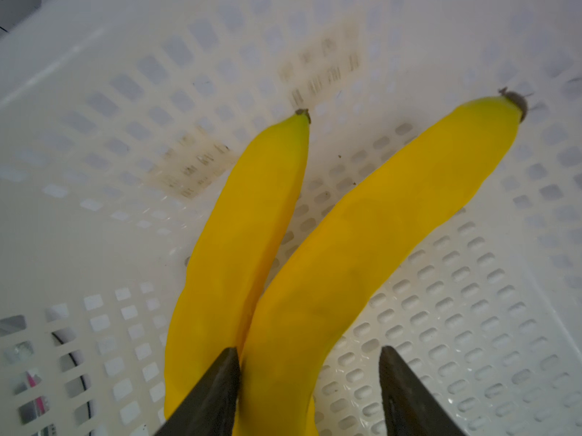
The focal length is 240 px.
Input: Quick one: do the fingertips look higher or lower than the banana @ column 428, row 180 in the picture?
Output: lower
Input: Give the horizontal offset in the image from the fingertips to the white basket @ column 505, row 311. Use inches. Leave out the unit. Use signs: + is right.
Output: +4.4
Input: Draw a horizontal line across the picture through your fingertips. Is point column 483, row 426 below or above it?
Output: below
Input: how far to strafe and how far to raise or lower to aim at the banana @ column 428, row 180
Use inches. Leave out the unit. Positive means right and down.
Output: (+1.7, -2.4)
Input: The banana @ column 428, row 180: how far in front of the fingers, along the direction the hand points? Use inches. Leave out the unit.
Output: 0.7
